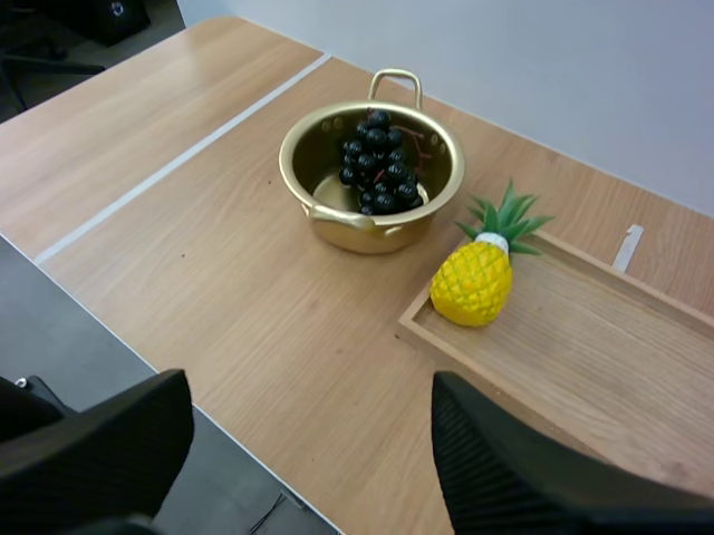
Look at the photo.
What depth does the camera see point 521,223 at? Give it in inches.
14.0 in
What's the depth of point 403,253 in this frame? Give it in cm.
41.6 cm
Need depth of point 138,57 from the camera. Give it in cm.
60.8 cm
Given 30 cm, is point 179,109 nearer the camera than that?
Nope
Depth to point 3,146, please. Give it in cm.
49.7 cm
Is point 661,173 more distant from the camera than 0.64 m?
Nope
